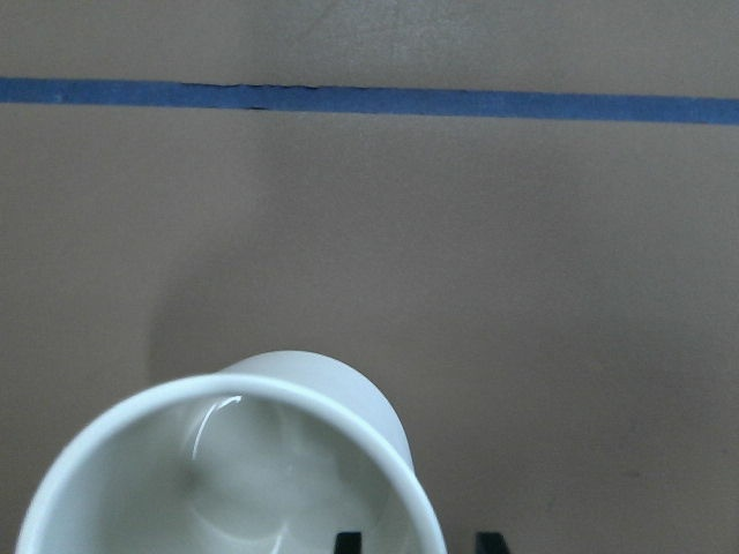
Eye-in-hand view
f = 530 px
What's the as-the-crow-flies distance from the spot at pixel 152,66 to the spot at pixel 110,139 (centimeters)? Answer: 3.3 cm.
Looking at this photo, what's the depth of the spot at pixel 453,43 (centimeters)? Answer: 20.5 cm.
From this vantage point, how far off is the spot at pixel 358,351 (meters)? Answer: 0.204 m.
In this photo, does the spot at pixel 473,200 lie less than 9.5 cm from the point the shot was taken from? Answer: No.
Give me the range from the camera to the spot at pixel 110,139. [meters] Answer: 0.207 m.
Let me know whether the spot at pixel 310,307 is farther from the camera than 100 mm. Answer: Yes.
